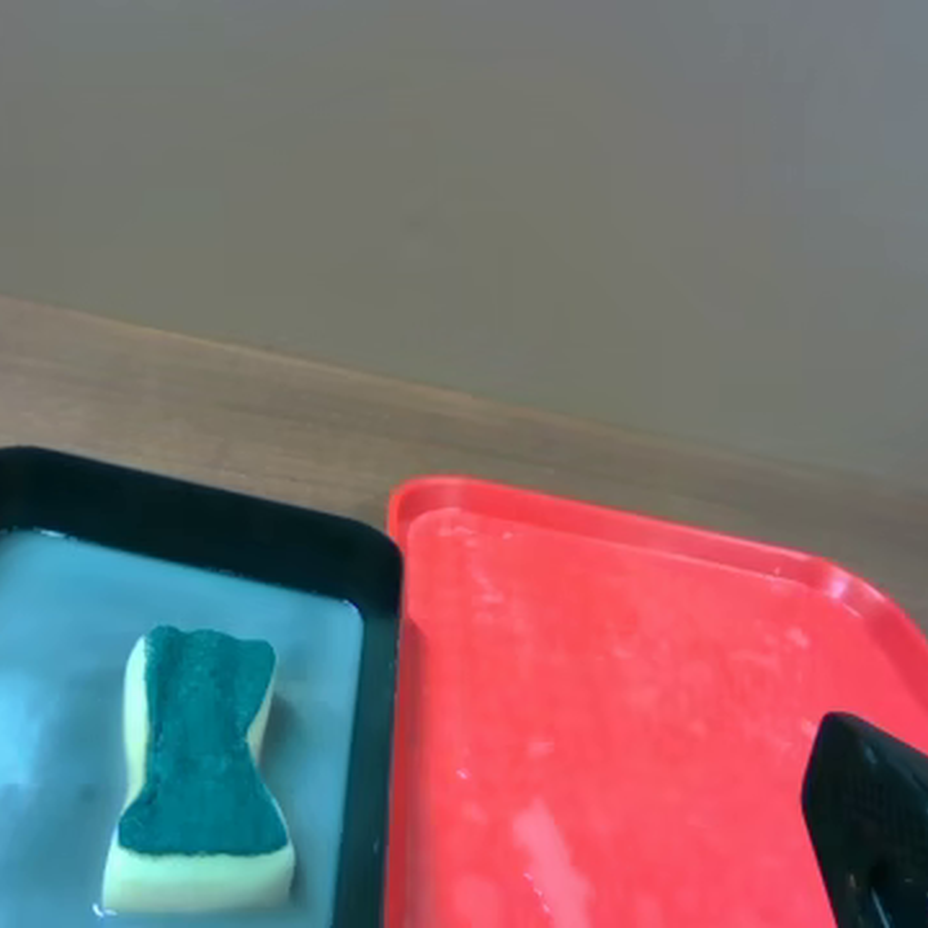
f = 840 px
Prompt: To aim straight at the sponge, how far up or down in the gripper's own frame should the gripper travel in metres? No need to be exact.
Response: 0.13 m down

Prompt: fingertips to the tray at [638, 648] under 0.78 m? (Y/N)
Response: Y

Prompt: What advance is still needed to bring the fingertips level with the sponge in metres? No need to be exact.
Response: roughly 0.09 m

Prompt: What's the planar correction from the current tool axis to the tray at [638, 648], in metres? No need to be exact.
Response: 0.12 m to the right / 0.18 m down

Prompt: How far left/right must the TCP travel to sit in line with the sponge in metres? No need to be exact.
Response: 0.05 m to the left

